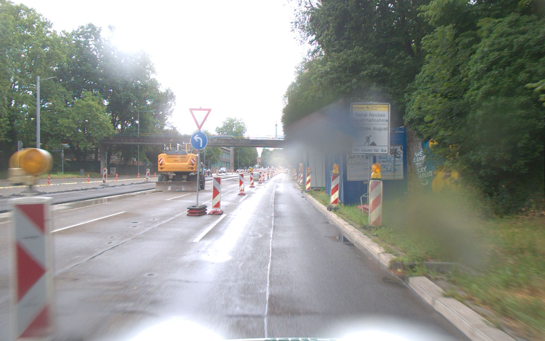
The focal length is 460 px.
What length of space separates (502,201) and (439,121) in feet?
9.72

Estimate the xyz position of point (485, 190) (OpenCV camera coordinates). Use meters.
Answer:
(6.17, 0.64, 13.59)

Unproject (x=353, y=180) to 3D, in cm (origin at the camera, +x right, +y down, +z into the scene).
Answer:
(289, 44, 1724)

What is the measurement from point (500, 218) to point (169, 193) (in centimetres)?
1958

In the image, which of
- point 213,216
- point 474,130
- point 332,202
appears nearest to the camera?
point 474,130

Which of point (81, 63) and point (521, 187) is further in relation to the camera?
point (81, 63)

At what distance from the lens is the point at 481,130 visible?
12.5 meters

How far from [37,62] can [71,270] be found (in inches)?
2460

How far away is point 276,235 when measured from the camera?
1094 cm

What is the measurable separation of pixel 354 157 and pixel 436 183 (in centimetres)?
728

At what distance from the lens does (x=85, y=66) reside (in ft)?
229

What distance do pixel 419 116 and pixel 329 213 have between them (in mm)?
5016

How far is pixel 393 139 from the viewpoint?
1721cm

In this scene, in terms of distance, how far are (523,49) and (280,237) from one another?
8.00 m

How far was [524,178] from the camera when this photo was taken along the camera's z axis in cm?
1264

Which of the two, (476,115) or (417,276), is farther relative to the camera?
(476,115)

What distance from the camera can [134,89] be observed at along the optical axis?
73.8m

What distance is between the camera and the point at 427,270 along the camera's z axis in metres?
6.29

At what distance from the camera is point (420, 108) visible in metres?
17.2

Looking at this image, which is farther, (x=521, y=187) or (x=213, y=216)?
(x=213, y=216)

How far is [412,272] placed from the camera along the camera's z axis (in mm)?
6309

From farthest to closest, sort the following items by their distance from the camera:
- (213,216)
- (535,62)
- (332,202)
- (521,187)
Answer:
(332,202), (213,216), (521,187), (535,62)

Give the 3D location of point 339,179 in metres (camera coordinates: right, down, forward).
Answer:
(2.24, 0.41, 16.48)
